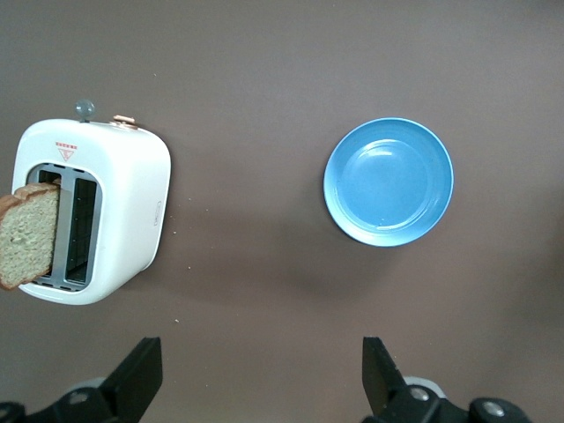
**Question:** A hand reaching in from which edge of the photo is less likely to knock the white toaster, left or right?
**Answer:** right

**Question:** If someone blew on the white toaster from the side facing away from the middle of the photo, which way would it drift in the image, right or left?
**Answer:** right

